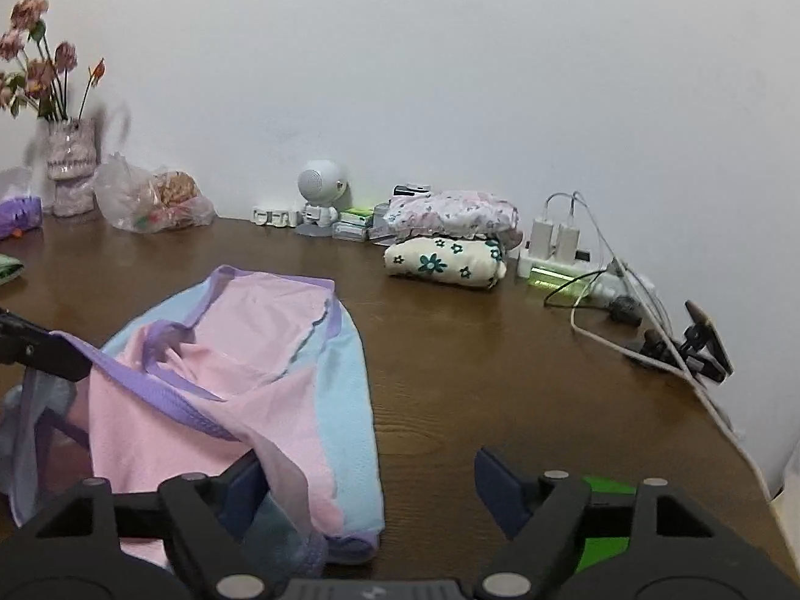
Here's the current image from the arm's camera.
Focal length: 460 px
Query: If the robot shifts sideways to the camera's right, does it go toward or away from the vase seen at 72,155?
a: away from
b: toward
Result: a
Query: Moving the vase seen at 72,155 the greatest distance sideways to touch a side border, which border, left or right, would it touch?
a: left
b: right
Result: b
